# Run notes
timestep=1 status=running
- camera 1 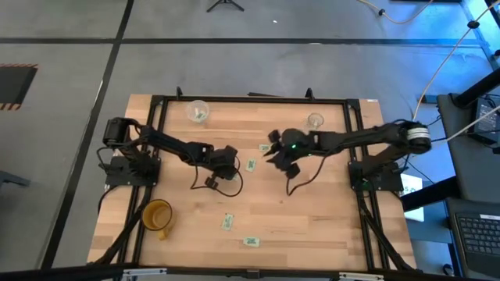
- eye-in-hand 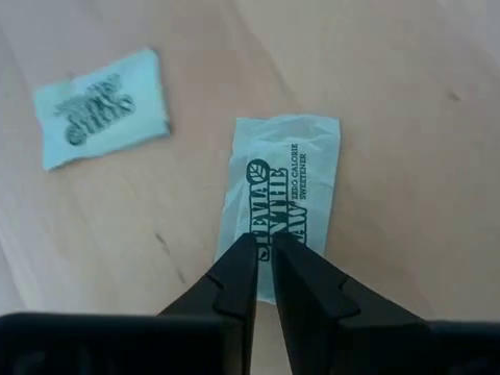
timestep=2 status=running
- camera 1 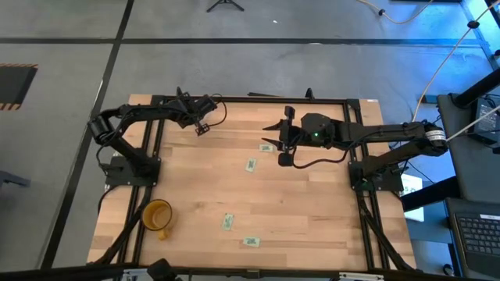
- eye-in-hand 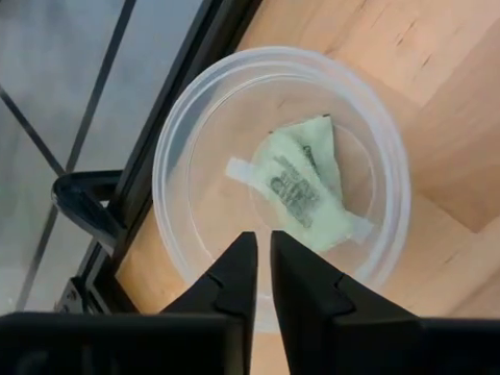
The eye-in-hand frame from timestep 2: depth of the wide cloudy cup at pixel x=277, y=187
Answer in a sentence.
The camera is 7.0 inches from the wide cloudy cup at pixel x=277, y=187.

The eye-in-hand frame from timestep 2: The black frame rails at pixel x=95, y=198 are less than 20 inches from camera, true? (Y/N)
Y

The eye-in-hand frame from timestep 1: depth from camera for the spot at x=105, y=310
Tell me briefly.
5.0 inches or so.

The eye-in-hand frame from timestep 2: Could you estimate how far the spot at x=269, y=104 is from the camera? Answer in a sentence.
I'd say 7.5 inches.

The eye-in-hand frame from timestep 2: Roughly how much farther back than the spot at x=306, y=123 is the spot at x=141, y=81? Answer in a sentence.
The spot at x=141, y=81 sits 50.3 inches further back.

